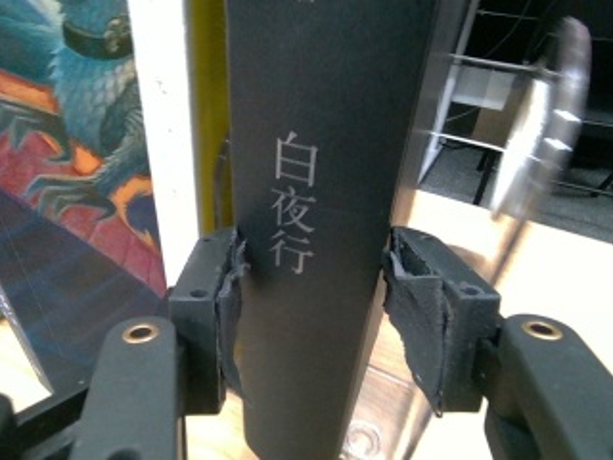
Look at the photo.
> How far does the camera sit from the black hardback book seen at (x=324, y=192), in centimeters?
8.3 centimeters
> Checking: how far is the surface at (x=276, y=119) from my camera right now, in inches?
3.1 inches
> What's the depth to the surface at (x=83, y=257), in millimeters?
160 millimeters
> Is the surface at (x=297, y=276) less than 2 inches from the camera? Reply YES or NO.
NO
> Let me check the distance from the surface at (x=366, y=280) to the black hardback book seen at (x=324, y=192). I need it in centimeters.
2.2 centimeters
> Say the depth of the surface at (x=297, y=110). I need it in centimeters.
7.6 centimeters
